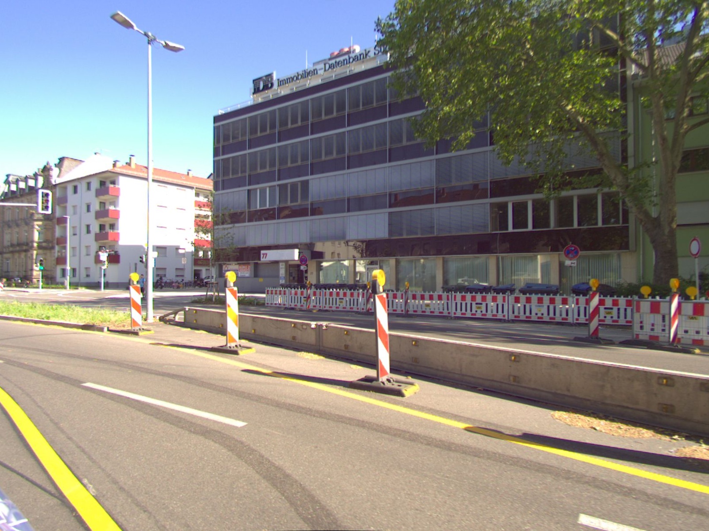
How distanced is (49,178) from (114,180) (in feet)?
50.0

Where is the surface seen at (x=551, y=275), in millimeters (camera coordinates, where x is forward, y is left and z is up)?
(27112, -11786, -582)

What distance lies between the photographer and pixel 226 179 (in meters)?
41.4

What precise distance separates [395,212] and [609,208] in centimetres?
1430

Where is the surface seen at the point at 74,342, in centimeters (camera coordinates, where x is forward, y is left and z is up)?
(960, 625, -168)

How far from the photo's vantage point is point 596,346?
10.4m

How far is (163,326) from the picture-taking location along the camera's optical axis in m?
12.5

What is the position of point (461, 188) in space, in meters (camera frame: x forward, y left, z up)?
(29.59, -7.02, 4.97)

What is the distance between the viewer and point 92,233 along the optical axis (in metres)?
55.0

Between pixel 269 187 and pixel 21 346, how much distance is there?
3024cm

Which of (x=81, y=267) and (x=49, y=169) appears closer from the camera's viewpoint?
(x=81, y=267)

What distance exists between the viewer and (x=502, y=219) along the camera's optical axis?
3092 cm

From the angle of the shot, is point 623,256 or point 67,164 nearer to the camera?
point 623,256

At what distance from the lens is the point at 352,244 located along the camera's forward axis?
111ft

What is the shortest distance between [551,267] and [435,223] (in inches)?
300

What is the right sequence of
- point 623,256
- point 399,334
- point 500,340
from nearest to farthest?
point 500,340 → point 399,334 → point 623,256

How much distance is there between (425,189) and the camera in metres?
30.9

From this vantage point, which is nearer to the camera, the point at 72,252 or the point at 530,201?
the point at 530,201

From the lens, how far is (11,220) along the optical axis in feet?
226

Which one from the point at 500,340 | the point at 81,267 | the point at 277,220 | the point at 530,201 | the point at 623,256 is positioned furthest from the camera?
the point at 81,267

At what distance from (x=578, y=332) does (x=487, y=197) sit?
16.3m

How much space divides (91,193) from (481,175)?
49722 mm

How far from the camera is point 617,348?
9.86 meters
